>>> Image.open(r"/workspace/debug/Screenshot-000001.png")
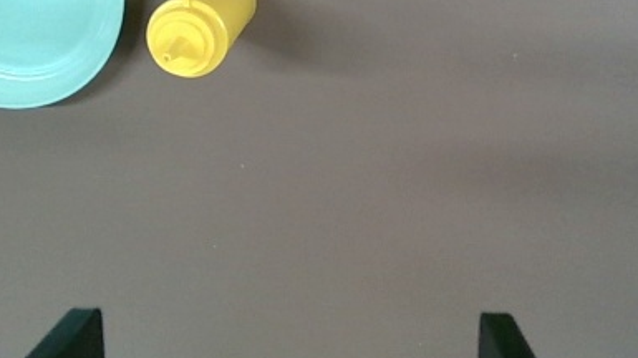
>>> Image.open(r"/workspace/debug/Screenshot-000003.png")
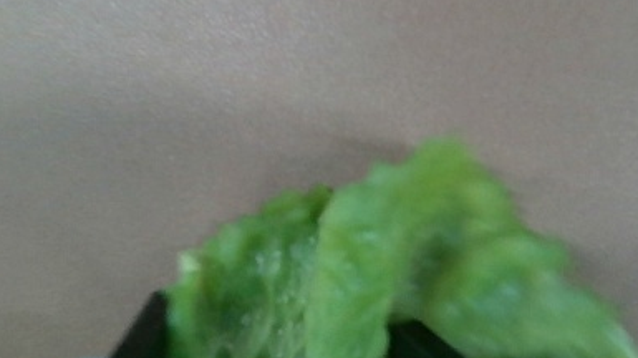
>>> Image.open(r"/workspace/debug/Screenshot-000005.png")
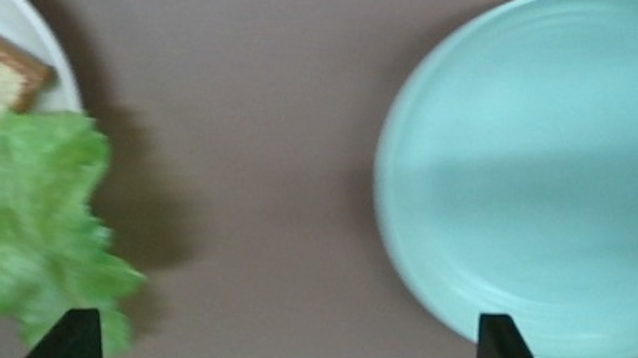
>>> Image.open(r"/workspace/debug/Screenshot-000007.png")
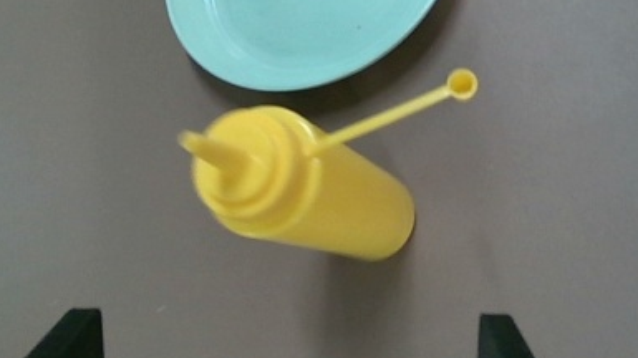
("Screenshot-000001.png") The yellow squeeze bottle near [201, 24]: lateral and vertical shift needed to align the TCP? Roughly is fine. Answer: Just 7 cm left and 8 cm up.
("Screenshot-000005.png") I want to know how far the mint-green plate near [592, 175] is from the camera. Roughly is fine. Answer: Roughly 33 cm from the viewpoint.
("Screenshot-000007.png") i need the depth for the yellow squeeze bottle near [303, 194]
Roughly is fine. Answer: It's 22 cm away.
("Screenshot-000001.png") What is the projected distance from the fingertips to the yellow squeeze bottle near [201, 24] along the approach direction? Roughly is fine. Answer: Looks like 21 cm.
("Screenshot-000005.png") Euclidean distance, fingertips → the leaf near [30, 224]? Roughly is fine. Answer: That's about 23 cm.
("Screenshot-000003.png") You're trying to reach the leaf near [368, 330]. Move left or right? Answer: Right, that's it.
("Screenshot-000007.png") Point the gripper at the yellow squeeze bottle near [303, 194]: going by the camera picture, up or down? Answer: In the picture, up.
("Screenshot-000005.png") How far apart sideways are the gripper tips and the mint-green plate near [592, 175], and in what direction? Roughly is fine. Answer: I'd say 14 cm right.
